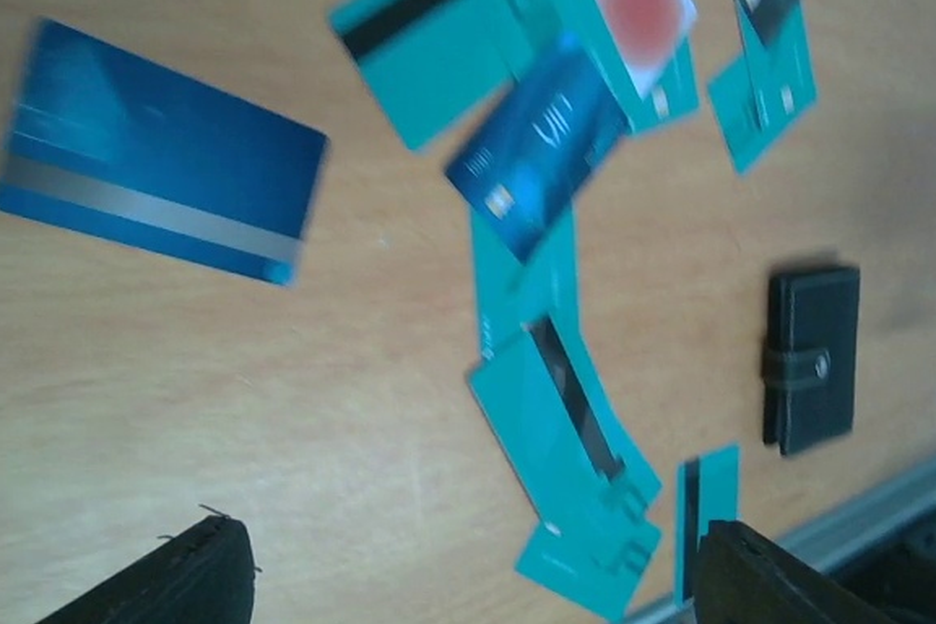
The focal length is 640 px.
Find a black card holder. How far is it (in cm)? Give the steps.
Location: (811, 303)
Edge pixels: (805, 448), (813, 266)
Span in the image = sqrt((813 - 805)**2 + (448 - 266)**2) = 182 px
True span ~ 10.7 cm
Depth = focal length * true span / span in the image = 640 * 10.7 / 182 = 37.6 cm
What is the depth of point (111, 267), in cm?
18.6
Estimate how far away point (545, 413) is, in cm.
28.1
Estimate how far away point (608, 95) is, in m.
0.278
